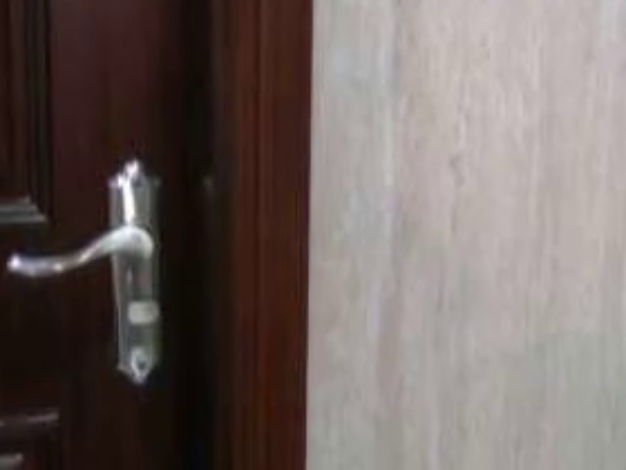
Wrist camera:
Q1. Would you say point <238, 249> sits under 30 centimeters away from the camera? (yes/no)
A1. No.

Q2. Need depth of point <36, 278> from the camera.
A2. 66.4 centimeters.

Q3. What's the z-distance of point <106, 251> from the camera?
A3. 63.7 centimeters.

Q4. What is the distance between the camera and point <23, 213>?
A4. 65.8 centimeters.

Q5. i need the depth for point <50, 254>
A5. 66.6 centimeters.

